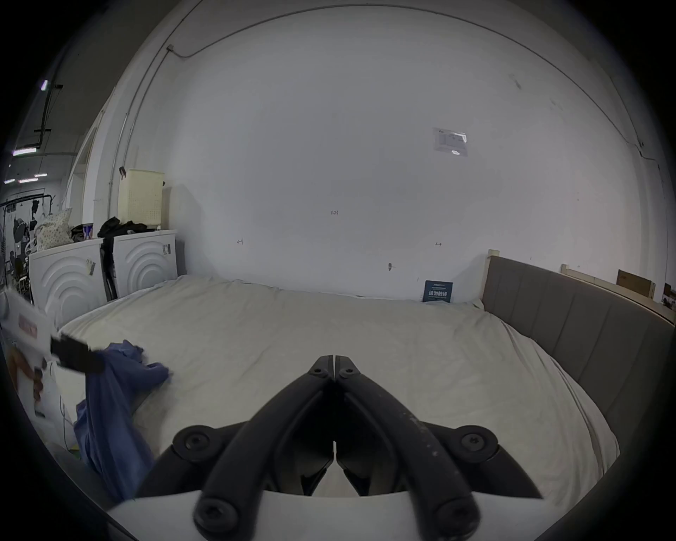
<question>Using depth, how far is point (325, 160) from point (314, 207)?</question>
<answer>29.5 centimeters</answer>
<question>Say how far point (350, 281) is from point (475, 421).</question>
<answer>95.7 centimeters</answer>
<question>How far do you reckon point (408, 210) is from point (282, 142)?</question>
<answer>88.7 centimeters</answer>
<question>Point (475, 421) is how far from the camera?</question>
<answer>28.2 centimeters</answer>
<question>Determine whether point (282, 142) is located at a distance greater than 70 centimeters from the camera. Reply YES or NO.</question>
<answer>YES</answer>
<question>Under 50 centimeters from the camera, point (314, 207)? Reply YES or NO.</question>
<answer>NO</answer>
